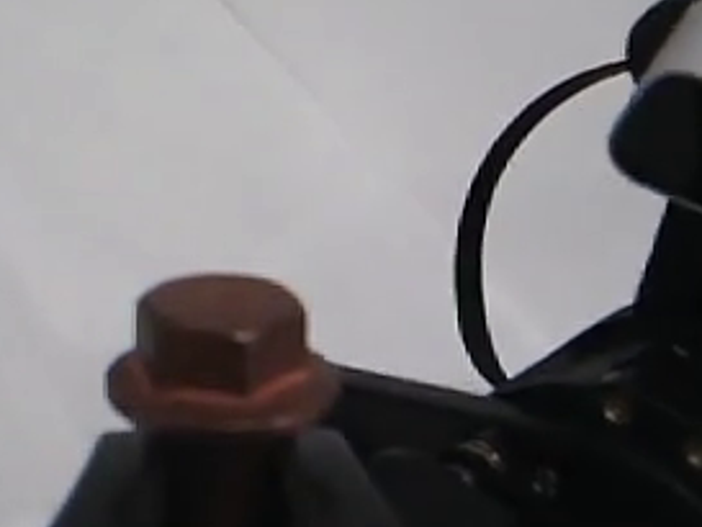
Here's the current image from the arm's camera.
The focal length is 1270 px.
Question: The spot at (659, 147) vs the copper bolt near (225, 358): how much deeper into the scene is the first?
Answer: 81mm

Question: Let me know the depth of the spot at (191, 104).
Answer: 656mm

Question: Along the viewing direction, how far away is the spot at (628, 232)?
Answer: 738mm

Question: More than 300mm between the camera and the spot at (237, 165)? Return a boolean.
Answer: true

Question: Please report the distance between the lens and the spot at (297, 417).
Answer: 106mm

